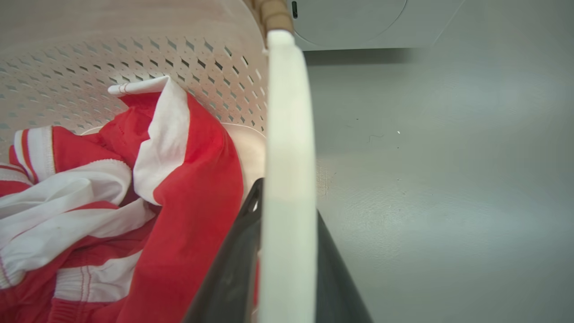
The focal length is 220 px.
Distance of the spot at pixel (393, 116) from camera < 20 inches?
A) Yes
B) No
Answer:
A)
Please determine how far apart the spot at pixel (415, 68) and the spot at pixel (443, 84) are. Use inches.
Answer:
1.1 inches
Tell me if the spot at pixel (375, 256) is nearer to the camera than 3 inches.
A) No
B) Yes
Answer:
A)
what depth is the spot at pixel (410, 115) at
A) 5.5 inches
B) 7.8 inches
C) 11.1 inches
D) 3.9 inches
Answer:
B)
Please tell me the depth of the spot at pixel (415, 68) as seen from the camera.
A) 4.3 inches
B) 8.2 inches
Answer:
B)
